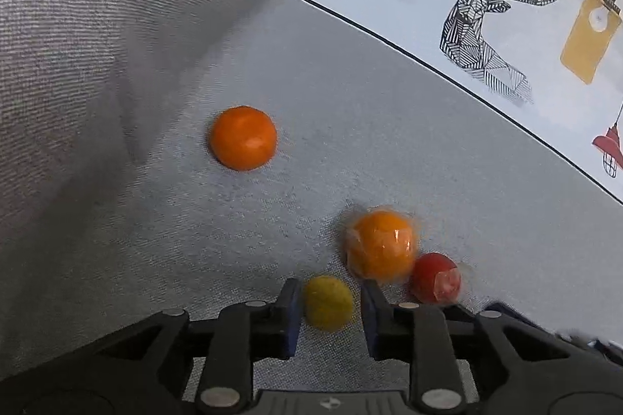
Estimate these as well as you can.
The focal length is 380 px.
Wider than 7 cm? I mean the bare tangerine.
no

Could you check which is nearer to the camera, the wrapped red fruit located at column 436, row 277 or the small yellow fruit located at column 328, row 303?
I'd say the small yellow fruit.

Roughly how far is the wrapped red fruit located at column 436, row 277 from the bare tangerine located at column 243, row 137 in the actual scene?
Roughly 13.5 cm in a straight line.

